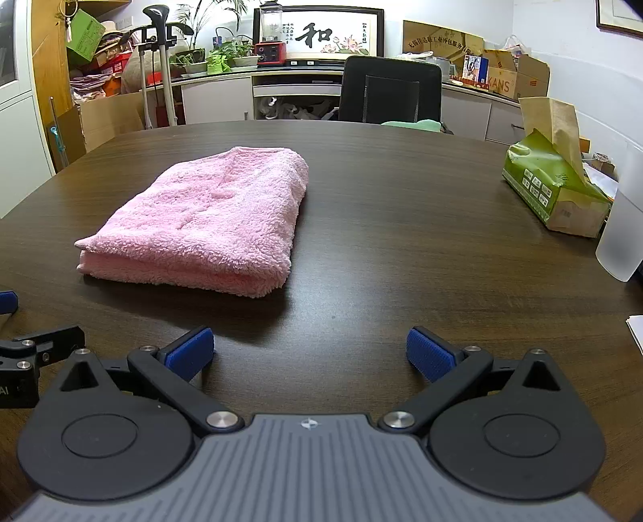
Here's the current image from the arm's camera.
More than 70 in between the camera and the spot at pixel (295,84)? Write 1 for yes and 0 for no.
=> 0
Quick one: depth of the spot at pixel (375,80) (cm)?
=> 111.9 cm
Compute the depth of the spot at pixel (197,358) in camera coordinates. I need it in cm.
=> 11.1 cm
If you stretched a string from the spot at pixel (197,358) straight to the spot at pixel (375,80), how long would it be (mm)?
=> 1350 mm
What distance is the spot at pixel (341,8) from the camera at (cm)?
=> 141.7 cm
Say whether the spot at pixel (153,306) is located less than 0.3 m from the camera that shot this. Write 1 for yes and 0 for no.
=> 1
